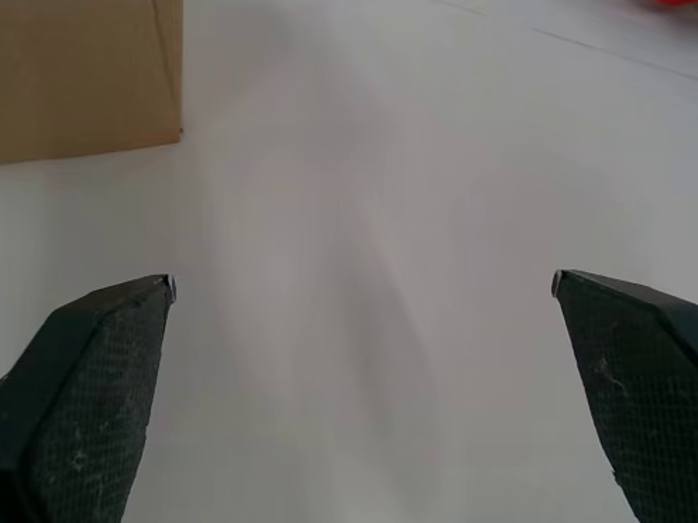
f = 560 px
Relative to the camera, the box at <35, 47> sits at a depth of 0.162 m.
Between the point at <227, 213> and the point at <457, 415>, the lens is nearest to the point at <457, 415>.
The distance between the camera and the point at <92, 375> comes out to 0.068 m.
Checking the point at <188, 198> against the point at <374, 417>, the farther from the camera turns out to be the point at <188, 198>.
